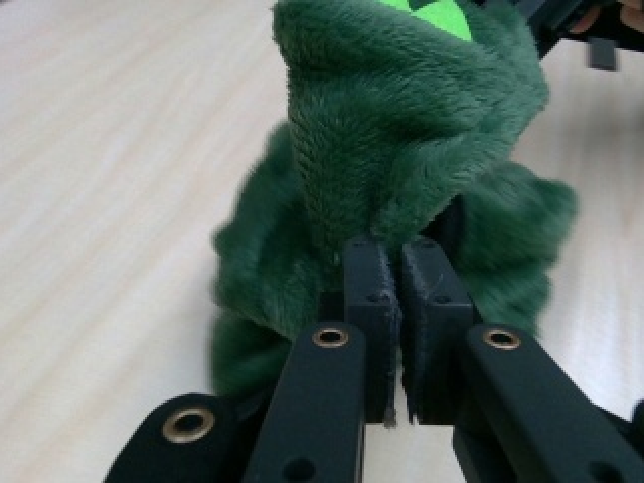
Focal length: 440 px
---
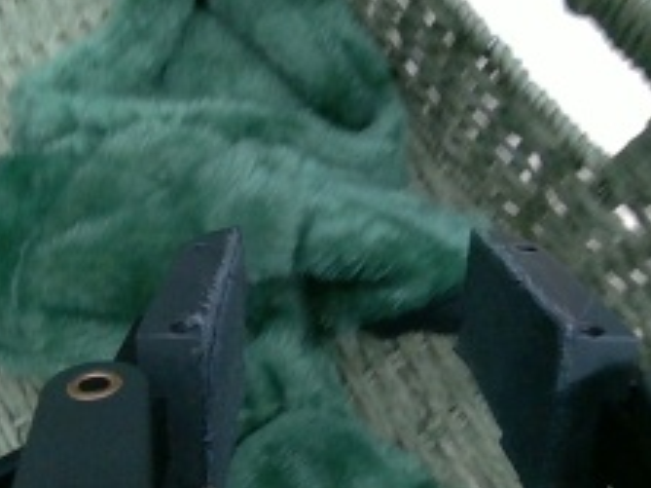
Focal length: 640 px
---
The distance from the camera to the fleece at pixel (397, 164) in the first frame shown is 10.3 centimetres.
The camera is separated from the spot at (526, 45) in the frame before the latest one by 11.1 centimetres.
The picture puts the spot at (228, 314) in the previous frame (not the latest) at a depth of 19.2 centimetres.
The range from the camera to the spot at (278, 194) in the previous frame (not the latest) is 14.6 centimetres.
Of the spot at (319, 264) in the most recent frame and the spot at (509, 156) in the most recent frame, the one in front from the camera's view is the spot at (319, 264) in the most recent frame.
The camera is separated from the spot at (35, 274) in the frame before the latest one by 21.8 centimetres.
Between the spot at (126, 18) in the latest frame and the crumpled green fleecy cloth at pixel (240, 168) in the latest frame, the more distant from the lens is the spot at (126, 18) in the latest frame.
